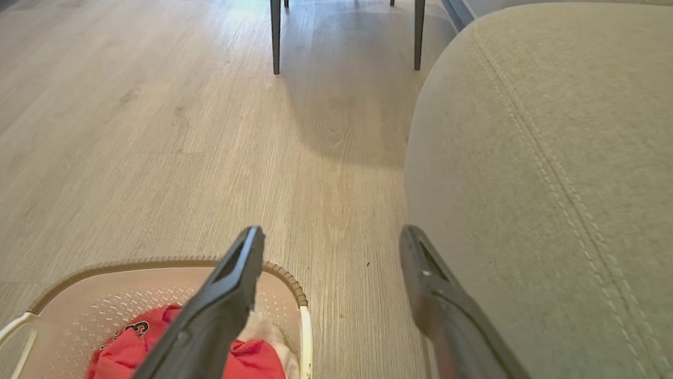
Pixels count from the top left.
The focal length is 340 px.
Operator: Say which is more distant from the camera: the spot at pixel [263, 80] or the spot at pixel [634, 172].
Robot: the spot at pixel [263, 80]
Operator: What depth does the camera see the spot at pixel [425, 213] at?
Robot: about 36.0 centimeters
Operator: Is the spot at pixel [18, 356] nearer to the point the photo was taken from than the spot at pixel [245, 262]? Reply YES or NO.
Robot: NO
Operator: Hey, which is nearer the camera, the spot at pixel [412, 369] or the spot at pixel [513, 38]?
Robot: the spot at pixel [513, 38]
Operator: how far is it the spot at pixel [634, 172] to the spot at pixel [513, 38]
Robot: about 16.9 centimeters
